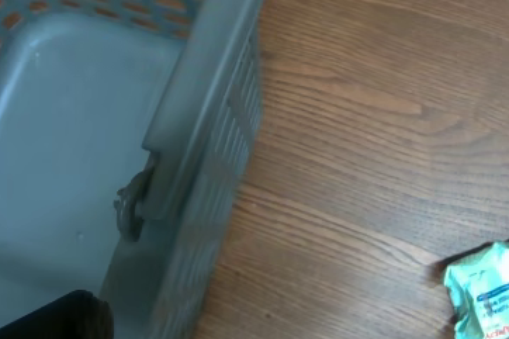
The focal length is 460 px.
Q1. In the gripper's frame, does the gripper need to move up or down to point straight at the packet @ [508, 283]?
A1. Down.

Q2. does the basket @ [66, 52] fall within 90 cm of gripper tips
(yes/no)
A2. Yes.

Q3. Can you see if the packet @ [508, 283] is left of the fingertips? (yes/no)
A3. No.

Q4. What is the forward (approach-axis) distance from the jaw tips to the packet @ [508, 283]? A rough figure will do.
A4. About 21 cm.

